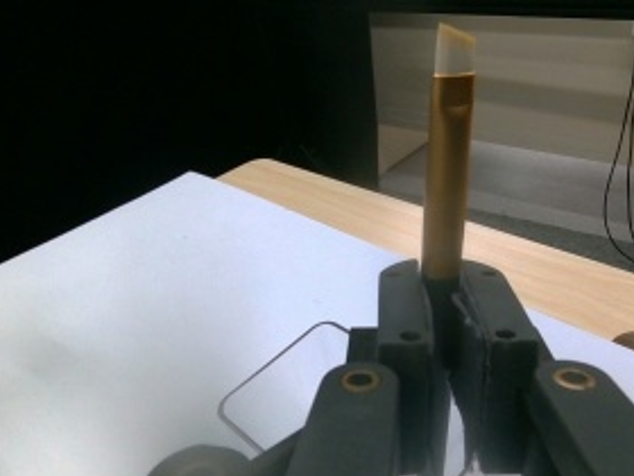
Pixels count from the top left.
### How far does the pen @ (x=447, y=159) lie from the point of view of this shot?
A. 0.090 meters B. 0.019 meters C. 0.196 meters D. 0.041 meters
A. 0.090 meters

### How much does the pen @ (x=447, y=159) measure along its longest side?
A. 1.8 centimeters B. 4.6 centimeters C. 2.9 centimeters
B. 4.6 centimeters

